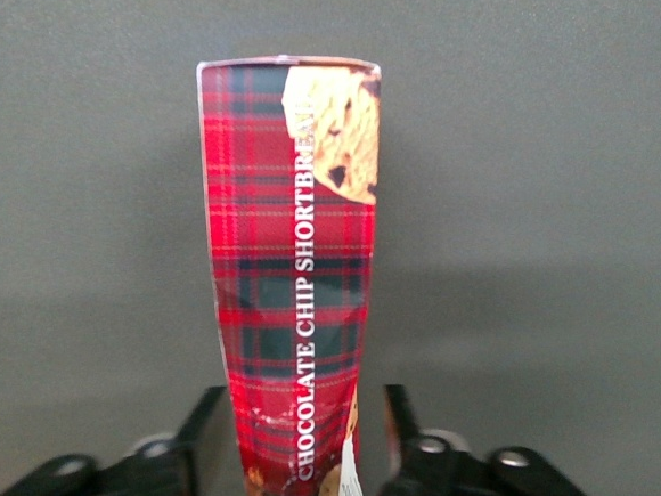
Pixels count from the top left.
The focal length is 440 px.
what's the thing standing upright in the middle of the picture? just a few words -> a red tartan shortbread box
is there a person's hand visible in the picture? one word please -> no
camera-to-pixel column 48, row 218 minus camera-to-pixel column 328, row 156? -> It's 2.6 inches farther away.
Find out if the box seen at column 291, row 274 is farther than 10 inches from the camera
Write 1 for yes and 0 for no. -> 0
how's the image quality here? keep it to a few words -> a bit soft and grainy
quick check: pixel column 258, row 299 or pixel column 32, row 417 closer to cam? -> pixel column 258, row 299
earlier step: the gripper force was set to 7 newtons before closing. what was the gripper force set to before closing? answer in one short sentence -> the gripper force was set to 7 newtons.
